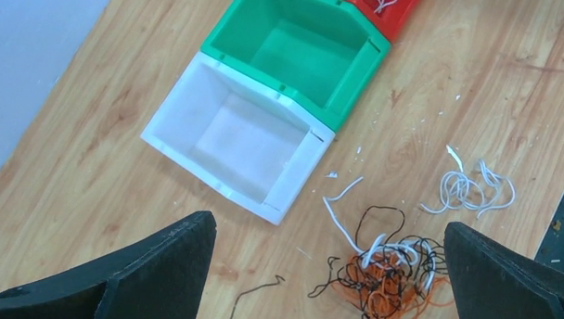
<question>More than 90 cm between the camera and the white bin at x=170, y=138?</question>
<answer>Nope.</answer>
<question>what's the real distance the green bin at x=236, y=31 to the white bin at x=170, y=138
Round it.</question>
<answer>15 cm</answer>
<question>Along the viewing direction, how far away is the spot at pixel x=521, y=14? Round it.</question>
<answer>43 cm or so.</answer>
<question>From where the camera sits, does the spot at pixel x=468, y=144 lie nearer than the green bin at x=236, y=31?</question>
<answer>Yep.</answer>
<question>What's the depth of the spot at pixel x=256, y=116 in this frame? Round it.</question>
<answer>Maybe 52 cm.</answer>
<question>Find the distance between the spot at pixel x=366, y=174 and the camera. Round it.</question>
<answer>Somewhere near 45 cm.</answer>
